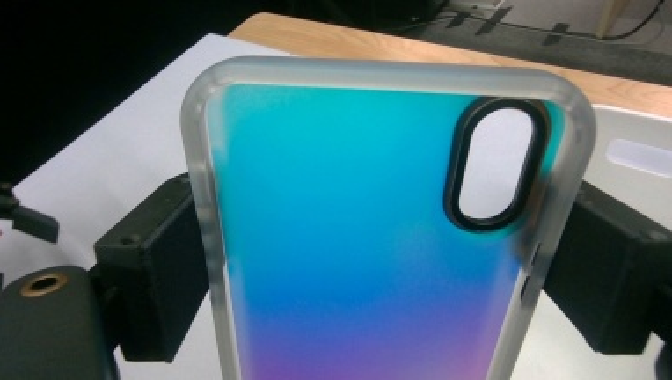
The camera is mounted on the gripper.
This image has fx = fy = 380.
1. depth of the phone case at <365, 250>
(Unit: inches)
Somewhere near 3.4 inches.
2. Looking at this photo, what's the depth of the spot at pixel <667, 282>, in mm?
Its depth is about 69 millimetres.
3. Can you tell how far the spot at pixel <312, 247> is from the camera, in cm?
8.7 centimetres from the camera.
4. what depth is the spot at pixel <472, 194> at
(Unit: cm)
It's about 33.3 centimetres away.
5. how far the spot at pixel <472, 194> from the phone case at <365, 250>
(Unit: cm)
Approximately 27.1 centimetres.
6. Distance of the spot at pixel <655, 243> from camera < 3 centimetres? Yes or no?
No.
